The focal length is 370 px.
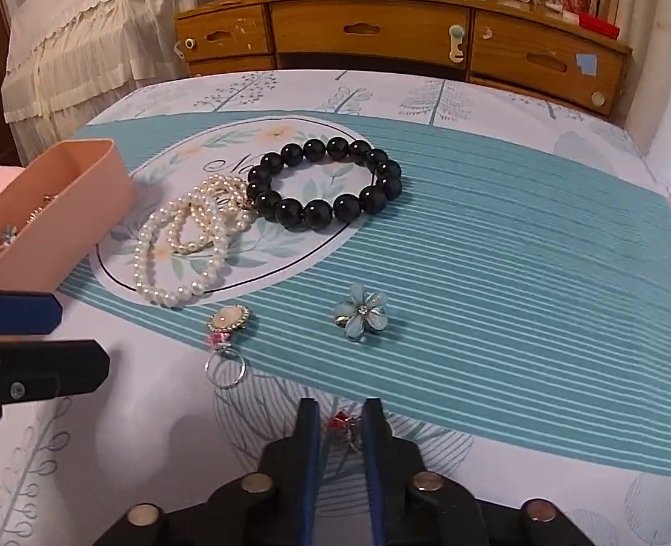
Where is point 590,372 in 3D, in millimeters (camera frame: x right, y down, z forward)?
(111, 39, 128)

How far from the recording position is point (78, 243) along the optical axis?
19.8 centimetres

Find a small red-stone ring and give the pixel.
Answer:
(343, 425)

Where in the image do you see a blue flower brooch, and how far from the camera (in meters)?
(362, 313), 0.149 meters

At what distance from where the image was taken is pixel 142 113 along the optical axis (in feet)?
1.245

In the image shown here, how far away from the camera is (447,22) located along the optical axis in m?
0.643

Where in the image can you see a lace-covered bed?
(92, 21)

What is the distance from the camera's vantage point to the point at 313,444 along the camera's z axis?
9.1cm

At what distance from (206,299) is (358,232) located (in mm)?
84

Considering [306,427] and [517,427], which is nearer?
[306,427]

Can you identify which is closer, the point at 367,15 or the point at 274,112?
the point at 274,112

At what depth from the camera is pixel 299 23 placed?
0.779 m

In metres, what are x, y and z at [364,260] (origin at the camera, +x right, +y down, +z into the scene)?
(0.014, -0.006, 0.179)

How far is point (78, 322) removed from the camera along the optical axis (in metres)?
0.168

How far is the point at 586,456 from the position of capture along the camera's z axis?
0.105 metres

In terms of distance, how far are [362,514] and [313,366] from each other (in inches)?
2.39

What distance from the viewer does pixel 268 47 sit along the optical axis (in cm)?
85.8

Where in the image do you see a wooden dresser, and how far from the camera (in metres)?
(400, 36), 0.715 metres

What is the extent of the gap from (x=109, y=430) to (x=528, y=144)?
1.088ft

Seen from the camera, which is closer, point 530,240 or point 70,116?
point 530,240

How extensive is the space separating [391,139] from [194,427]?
22.9 centimetres
